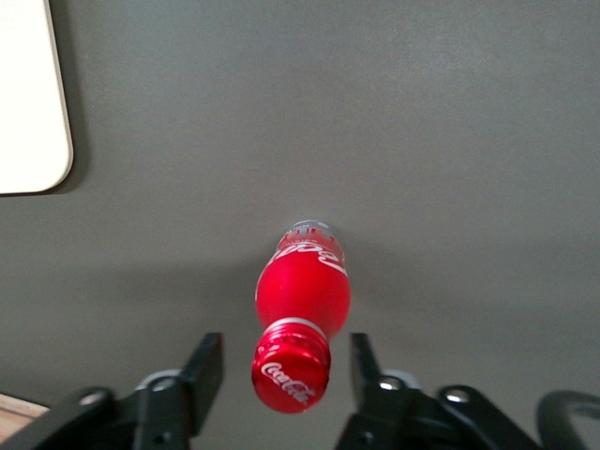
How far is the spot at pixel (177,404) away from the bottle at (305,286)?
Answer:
about 83mm
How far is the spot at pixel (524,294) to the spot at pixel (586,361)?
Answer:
about 85mm
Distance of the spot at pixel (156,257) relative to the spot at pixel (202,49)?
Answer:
about 170mm
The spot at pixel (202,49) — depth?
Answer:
about 272mm
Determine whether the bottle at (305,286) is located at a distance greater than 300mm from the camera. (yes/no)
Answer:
no
